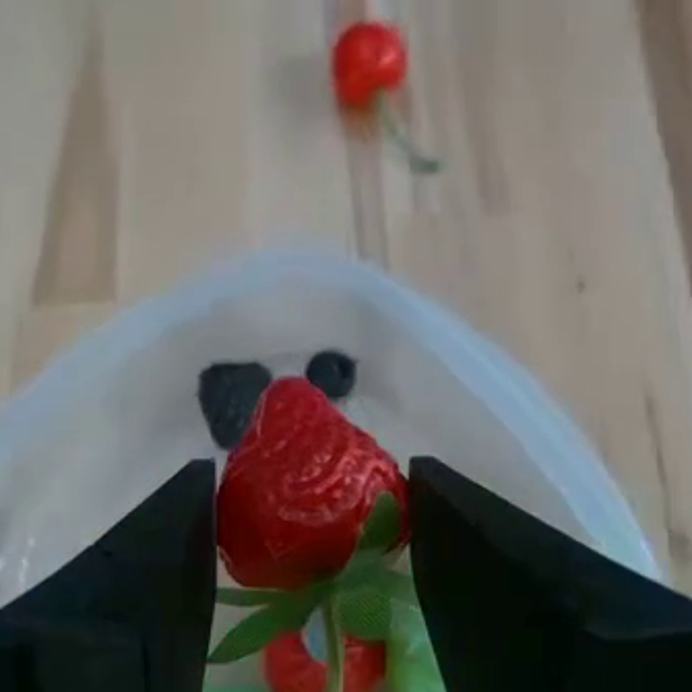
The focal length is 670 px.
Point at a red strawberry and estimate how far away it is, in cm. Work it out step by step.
Pixel: (310, 472)
Edge pixels: (240, 445), (350, 554)
Apparent size = sqrt((350 - 240)**2 + (554 - 445)**2) = 155 px
Physical size ~ 2.4 cm
Distance from the camera = focal length * physical size / apparent size = 670 * 2.4 / 155 = 10.4 cm
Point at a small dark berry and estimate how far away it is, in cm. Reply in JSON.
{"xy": [232, 383], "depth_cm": 19.5}
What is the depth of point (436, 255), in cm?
21.7
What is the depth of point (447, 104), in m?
0.229
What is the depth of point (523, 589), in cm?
6.6
